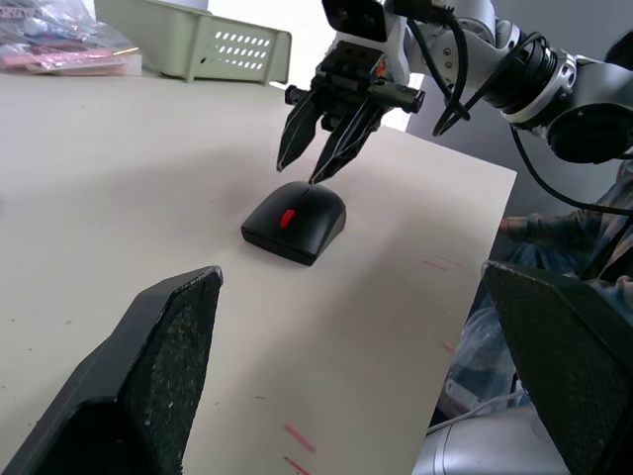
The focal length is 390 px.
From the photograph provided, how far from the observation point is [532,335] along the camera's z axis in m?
0.081

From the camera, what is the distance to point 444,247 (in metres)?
0.347

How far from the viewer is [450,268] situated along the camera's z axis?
0.315 m

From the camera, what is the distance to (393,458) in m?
0.154

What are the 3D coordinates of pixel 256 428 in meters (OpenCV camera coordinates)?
(-0.023, 0.072, 0.149)

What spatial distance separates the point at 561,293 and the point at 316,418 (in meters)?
0.117

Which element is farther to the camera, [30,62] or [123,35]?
[123,35]

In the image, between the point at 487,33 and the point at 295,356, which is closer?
the point at 295,356

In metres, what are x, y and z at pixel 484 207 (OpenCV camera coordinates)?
(0.209, -0.042, 0.485)

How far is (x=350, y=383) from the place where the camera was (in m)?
0.182

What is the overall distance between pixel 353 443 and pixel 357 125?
18.9 cm

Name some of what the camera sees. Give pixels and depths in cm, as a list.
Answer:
- mouse (295, 221): 27.1 cm

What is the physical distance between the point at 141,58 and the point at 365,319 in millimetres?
651

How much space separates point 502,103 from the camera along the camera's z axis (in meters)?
0.325

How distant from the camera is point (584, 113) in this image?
308 mm

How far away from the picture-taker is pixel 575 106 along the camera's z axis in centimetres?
31.0

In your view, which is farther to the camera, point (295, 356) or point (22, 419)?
point (295, 356)

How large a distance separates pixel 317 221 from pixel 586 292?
21.2cm
